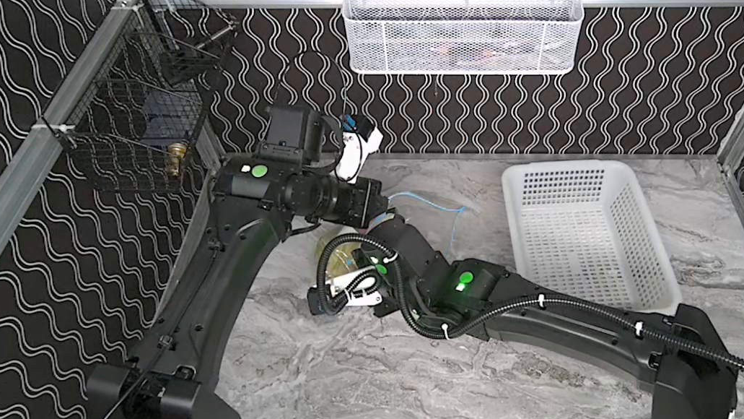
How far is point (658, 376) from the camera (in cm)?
46.8
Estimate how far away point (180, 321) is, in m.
0.455
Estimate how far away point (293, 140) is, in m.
0.605
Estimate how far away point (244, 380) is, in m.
0.905
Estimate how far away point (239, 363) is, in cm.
92.7
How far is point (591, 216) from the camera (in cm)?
111.3
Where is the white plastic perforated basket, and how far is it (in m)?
(584, 230), 1.096 m
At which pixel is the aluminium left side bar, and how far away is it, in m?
(19, 172), 0.666 m
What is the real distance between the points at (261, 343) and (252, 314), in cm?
6.3
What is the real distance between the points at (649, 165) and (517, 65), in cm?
47.1
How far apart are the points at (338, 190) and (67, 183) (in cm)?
43.1
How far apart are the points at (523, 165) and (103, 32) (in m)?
0.756
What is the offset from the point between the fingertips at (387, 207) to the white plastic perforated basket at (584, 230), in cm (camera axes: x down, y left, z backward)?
4.3, -36.9, -30.2
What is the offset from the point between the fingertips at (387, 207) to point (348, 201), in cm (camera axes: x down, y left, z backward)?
-0.7, 3.8, 10.3
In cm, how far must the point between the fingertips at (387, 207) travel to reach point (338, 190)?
12.9
